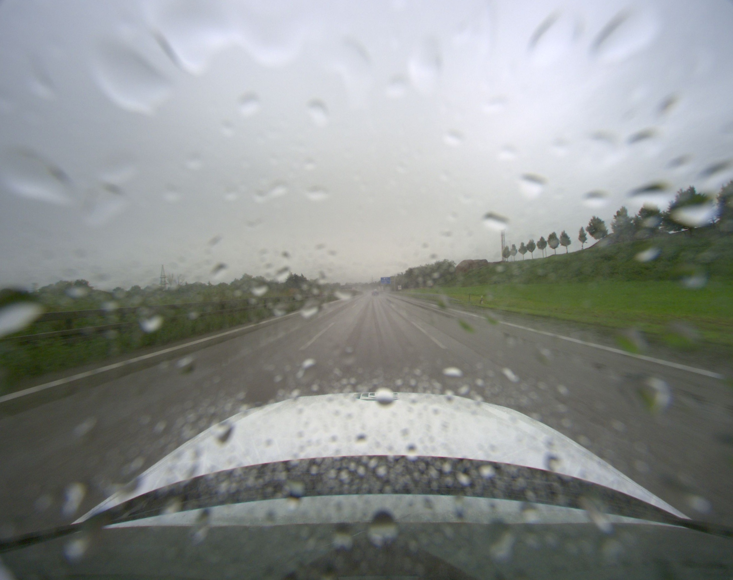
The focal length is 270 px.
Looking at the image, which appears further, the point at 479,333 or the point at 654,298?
the point at 654,298

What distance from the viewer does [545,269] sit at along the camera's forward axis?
51.6m

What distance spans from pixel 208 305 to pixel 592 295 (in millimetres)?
26839

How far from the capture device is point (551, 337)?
8348 millimetres

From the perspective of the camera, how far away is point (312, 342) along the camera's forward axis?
26.7 feet

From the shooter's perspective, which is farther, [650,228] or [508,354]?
[650,228]

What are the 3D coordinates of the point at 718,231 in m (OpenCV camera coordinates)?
(40.17, -6.53, 31.77)

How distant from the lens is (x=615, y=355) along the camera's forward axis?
5975mm

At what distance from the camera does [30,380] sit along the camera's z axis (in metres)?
5.03

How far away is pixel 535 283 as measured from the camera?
154ft

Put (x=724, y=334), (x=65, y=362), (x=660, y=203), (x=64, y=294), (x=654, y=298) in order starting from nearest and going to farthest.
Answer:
(x=65, y=362)
(x=64, y=294)
(x=724, y=334)
(x=654, y=298)
(x=660, y=203)

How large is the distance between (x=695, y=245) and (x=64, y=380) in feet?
156

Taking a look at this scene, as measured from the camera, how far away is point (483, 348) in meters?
7.03

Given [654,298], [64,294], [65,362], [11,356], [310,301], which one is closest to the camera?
[11,356]

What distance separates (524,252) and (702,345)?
7796 cm

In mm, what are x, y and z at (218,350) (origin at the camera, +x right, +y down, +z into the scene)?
(-4055, 1620, 7254)

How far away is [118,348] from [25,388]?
6.76ft

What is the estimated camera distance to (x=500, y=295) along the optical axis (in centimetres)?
3135

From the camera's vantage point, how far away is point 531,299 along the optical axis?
2499 cm

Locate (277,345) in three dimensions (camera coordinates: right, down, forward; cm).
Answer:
(-270, 161, 788)

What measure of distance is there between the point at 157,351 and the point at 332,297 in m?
36.6

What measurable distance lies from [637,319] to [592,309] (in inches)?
150

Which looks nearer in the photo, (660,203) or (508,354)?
(508,354)
